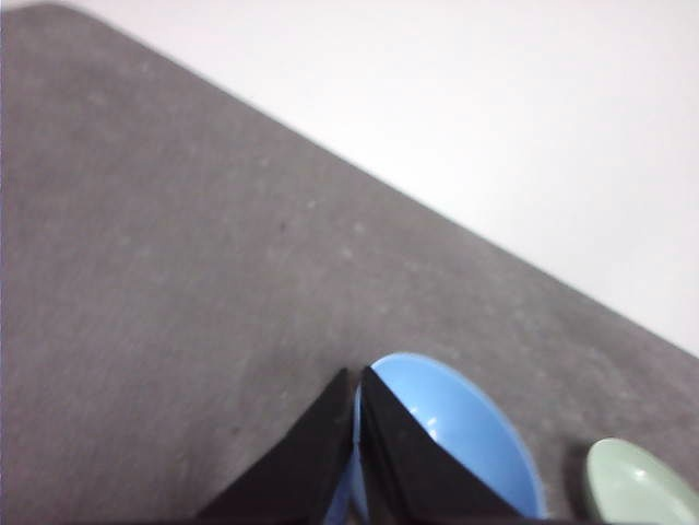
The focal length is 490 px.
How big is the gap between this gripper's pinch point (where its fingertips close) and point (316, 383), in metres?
0.245

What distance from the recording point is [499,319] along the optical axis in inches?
24.38

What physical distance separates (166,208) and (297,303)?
0.447 feet

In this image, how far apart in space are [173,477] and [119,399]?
5.2cm

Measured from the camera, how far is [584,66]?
68.8cm

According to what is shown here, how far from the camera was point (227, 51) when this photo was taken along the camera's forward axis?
2.159 feet

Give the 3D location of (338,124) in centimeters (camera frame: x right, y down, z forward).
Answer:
(-2.8, -20.0, 71.5)

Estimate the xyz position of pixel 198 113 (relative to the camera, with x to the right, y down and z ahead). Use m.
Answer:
(-0.190, -0.179, 0.593)

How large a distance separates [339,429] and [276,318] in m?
0.304

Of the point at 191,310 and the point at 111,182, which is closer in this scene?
the point at 191,310

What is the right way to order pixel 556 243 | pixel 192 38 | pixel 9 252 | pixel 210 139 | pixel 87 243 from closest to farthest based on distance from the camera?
pixel 9 252
pixel 87 243
pixel 210 139
pixel 192 38
pixel 556 243

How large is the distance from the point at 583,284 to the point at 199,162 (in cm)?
69.6

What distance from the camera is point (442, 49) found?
667 millimetres

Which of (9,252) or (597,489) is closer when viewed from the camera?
(9,252)

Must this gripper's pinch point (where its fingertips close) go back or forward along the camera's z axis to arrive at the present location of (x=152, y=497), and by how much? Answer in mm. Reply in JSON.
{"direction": "forward", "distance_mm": 118}

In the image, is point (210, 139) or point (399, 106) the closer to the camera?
point (210, 139)

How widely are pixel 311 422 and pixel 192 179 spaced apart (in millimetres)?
424

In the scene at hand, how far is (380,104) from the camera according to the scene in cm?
70.3

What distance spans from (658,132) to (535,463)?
0.563m

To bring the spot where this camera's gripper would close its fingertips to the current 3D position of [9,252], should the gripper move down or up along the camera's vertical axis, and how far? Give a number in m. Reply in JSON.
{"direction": "up", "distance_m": 0.036}

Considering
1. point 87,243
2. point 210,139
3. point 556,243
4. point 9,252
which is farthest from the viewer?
point 556,243

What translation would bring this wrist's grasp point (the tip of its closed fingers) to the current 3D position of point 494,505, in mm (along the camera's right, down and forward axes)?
(18, 4, -54)

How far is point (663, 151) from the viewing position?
76.1 cm

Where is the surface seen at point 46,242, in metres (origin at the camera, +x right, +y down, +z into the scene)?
(-0.201, -0.014, 0.321)

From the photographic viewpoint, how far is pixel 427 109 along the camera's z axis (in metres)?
0.709

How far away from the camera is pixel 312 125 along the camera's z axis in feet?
2.344

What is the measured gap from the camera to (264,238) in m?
0.466
